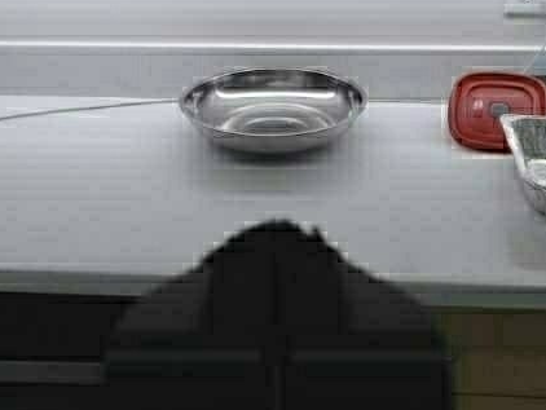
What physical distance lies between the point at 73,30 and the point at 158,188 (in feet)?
1.417

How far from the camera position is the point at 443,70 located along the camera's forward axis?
4.410 feet

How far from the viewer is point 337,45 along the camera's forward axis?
1.343m

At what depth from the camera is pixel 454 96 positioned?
48.42 inches

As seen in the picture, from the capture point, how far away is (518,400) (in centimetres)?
100.2

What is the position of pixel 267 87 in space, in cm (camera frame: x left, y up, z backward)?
(0.9, 17.7, -129.3)

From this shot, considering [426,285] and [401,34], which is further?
[401,34]

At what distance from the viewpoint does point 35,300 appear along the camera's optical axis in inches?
37.50

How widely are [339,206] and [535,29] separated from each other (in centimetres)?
52.6

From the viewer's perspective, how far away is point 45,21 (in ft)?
4.428

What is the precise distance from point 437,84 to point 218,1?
366 millimetres

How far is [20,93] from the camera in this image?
1.382m

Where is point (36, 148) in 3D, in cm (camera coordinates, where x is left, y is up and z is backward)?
(31.7, 7.6, -116.2)

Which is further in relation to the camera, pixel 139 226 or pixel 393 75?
pixel 393 75

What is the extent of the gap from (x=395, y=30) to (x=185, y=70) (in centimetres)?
33.2

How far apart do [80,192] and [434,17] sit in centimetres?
61.6

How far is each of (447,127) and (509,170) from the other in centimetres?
15.4

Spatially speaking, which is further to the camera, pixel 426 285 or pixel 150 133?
pixel 150 133

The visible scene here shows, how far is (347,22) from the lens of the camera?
1.329 m

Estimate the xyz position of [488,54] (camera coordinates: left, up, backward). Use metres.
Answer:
(-0.332, 0.232, -1.326)

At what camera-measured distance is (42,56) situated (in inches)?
53.82
